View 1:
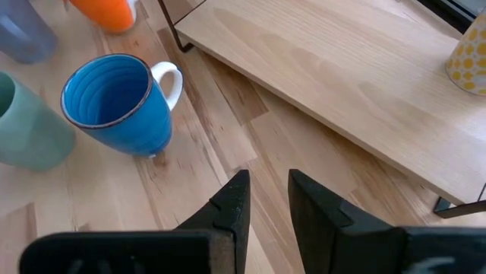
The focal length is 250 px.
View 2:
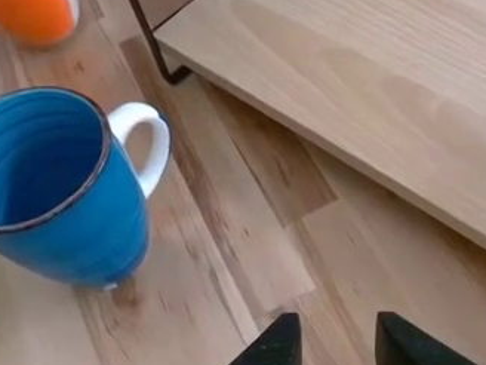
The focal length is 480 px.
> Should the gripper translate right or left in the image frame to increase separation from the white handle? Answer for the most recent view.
Right
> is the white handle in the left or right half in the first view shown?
Left
